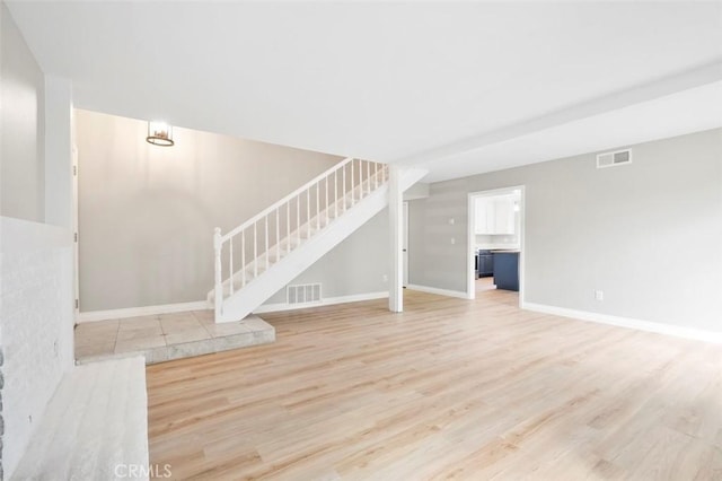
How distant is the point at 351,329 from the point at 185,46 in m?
3.42

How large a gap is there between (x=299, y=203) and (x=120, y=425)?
165 inches

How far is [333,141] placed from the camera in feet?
13.0

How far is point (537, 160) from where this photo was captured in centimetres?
505

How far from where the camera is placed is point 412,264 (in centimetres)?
748

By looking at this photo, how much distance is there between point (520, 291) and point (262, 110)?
16.2 feet

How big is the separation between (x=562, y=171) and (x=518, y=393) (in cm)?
383

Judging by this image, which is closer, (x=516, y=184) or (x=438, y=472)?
(x=438, y=472)

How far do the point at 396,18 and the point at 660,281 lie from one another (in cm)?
457

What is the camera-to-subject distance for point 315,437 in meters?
1.89

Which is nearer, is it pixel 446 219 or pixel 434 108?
pixel 434 108

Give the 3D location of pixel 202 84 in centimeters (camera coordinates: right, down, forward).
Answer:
(-124, -123, 247)

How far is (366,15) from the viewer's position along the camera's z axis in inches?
67.1

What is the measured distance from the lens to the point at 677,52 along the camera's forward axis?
6.77 ft

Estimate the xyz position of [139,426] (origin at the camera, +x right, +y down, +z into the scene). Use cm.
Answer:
(-120, 100, 170)

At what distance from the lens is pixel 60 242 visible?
7.18ft

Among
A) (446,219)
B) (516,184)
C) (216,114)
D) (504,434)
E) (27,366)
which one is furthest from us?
(446,219)

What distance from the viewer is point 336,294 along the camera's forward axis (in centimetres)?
598

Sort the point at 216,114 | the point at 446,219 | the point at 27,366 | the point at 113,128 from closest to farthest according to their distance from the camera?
the point at 27,366, the point at 216,114, the point at 113,128, the point at 446,219

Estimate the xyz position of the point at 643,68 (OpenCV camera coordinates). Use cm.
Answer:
(201, -122, 224)

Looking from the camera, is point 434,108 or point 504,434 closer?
point 504,434

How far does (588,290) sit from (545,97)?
324 centimetres

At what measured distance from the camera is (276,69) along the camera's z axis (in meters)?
2.26
